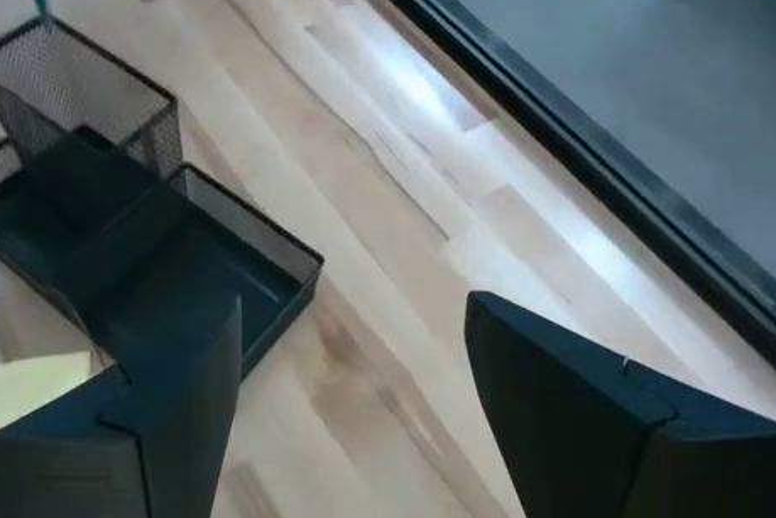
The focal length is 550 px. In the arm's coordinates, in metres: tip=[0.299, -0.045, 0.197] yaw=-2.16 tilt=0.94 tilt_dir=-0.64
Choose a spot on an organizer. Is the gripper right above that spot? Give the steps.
Organizer: at (125, 236)
Spot straight below the gripper: (306, 486)
Offset right in the image ~ -0.104 m
Offset up in the image ~ 0.122 m
Image right, in the arm's axes = (cos(yaw), sin(yaw)) = (cos(-2.16), sin(-2.16)) = (-0.556, -0.831)
Image up, in the arm's axes = (-sin(yaw), cos(yaw)) = (0.831, -0.556)
Move = offset right * image right + offset up * image up = -0.104 * (-0.556, -0.831) + 0.122 * (0.831, -0.556) = (0.159, 0.019) m
Goal = tip + move = (0.299, -0.045) + (0.159, 0.019) = (0.458, -0.026) m
Length of the move = sqrt(0.159**2 + 0.019**2) = 0.160 m
Lined up (within 0.02 m)? 0.160 >= 0.02, so no
